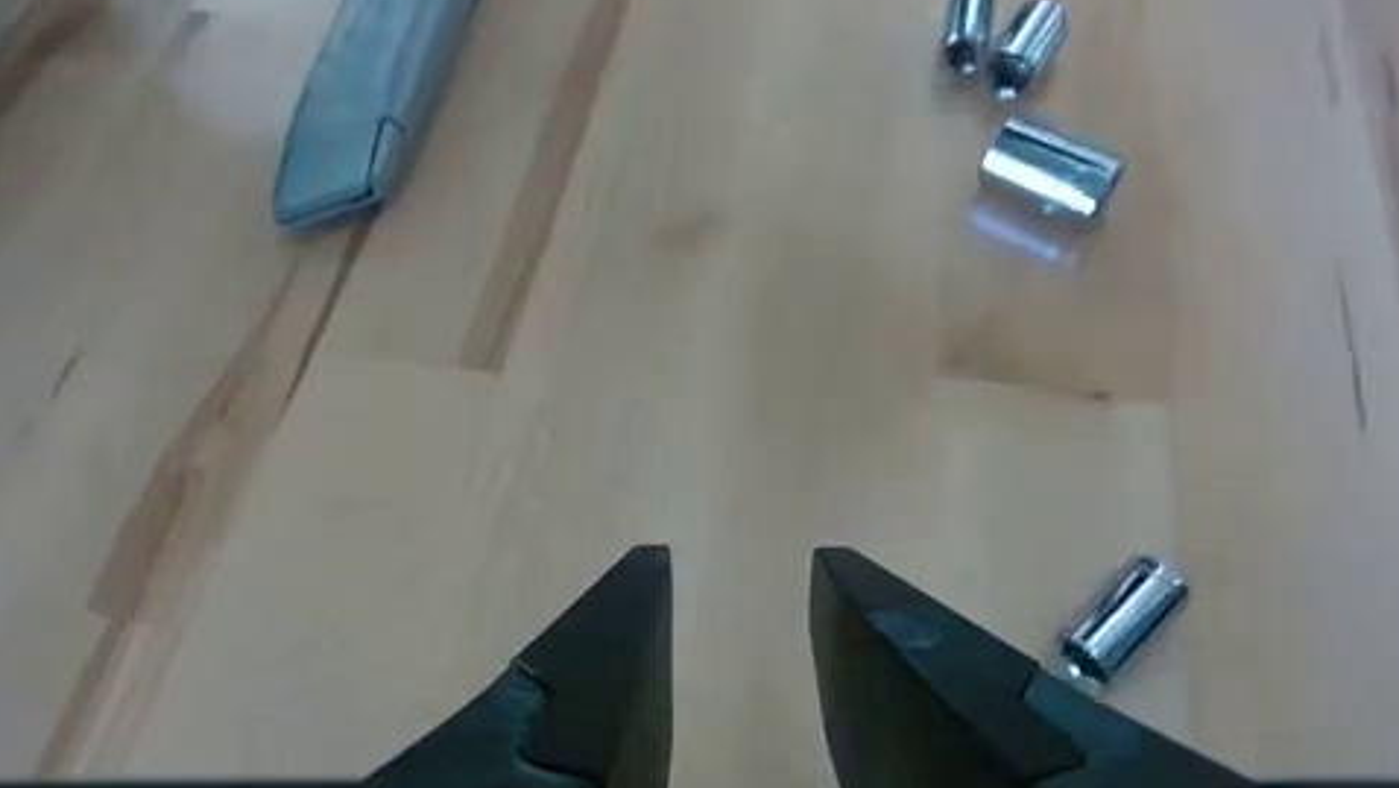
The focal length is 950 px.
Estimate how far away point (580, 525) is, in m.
0.180
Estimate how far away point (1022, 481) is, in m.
0.176
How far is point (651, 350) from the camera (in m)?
0.199
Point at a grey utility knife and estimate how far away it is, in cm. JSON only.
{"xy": [387, 57], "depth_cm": 23.0}
